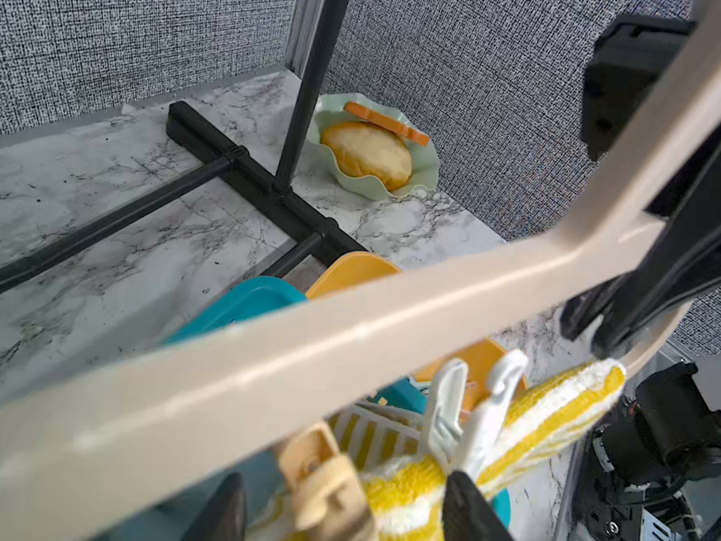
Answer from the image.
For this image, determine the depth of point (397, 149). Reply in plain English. The depth of point (397, 149) is 619 mm.
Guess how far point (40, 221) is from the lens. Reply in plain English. Point (40, 221) has a depth from the camera of 406 mm.
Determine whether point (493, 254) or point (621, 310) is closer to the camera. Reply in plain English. Between point (493, 254) and point (621, 310), the one more in the foreground is point (493, 254).
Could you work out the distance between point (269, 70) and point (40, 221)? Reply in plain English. The actual distance between point (269, 70) and point (40, 221) is close to 471 mm.
